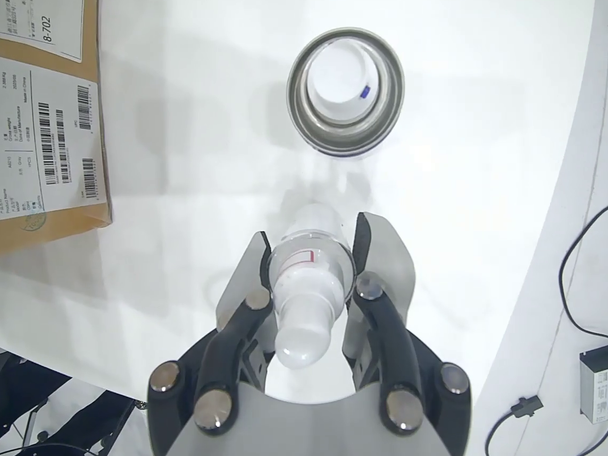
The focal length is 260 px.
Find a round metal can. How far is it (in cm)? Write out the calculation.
Location: (334, 139)
Edge pixels: (324, 153), (365, 30)
Apparent size = √((365 - 324)² + (153 - 30)²) = 130 px
True size ≈ 4.4 cm
Distance from the camera = focal length · true size / apparent size = 260 · 4.4 / 130 = 8.8 cm
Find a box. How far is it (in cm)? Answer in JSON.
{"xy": [48, 186], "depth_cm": 17.5}
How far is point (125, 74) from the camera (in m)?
0.20
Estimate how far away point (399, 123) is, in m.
0.17
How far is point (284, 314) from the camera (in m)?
0.08
